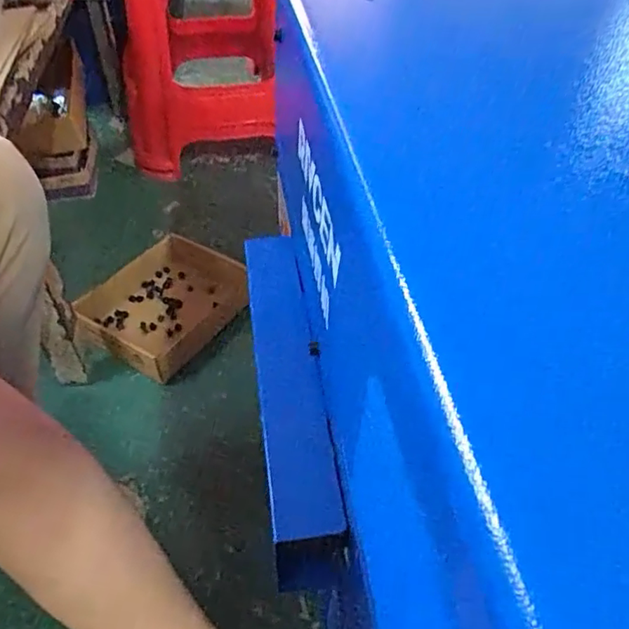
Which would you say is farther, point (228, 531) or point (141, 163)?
point (141, 163)

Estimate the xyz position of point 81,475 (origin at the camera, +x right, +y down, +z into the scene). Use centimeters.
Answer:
(-13.2, 9.1, 31.4)

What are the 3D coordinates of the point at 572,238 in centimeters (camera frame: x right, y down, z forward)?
(35.0, -10.3, 75.0)

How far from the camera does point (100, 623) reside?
326mm

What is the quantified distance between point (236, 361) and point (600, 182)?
1.734 ft

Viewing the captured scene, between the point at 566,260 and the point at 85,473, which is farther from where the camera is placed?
the point at 566,260

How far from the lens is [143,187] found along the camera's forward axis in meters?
1.084

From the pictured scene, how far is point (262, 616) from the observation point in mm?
569

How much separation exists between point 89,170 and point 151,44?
0.273 metres

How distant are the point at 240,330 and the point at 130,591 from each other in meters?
0.496

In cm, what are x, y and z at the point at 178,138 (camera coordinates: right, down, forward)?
(-27.9, -36.2, 113.9)

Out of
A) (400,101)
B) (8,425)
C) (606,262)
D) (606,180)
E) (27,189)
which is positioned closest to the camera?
(8,425)

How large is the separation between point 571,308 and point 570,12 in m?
0.433

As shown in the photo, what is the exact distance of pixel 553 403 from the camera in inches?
34.07

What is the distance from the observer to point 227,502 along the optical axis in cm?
65.1

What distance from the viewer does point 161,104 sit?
1.125 m

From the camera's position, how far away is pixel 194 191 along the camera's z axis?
1104 mm

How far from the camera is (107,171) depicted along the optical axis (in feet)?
3.544

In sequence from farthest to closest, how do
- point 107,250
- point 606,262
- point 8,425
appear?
point 107,250
point 606,262
point 8,425

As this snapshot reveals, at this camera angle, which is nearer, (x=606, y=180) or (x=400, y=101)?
(x=400, y=101)

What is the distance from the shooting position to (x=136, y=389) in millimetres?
747

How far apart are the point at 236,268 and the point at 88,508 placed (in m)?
0.594

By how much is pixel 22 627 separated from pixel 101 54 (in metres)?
1.060
